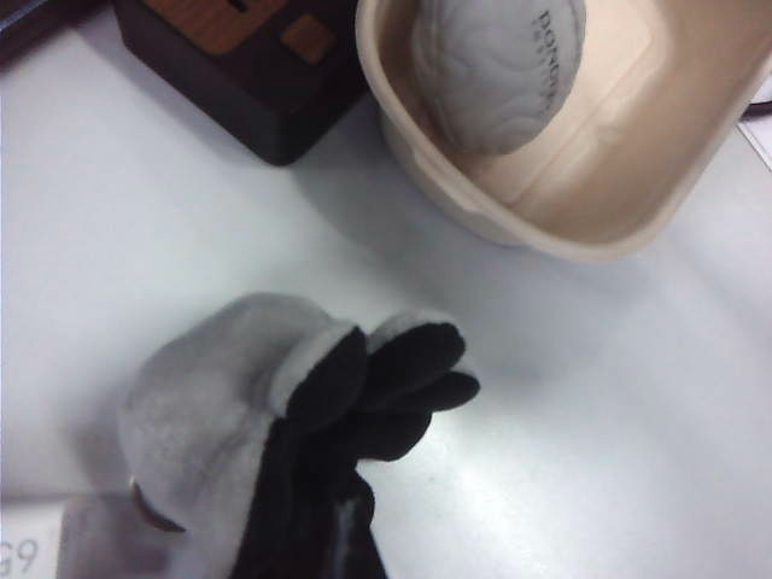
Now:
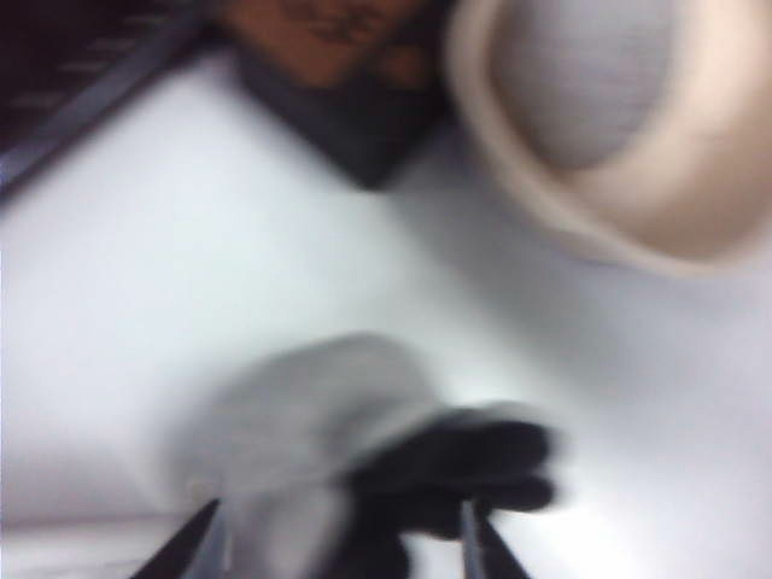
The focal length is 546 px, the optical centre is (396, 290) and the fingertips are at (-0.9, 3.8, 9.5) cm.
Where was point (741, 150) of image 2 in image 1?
[630, 141]
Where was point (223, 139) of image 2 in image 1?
[112, 106]
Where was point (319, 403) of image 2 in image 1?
[230, 365]
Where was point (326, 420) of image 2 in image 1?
[238, 381]
